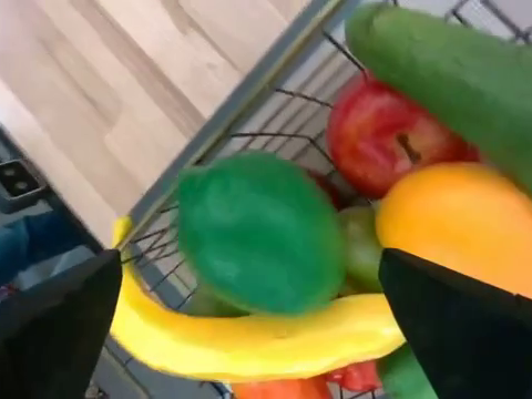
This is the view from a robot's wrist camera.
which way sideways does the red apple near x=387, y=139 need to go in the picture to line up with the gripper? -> left
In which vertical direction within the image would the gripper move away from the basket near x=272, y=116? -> down
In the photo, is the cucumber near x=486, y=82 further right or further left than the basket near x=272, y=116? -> right
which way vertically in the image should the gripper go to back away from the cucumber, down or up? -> down
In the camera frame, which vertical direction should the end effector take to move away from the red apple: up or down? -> down
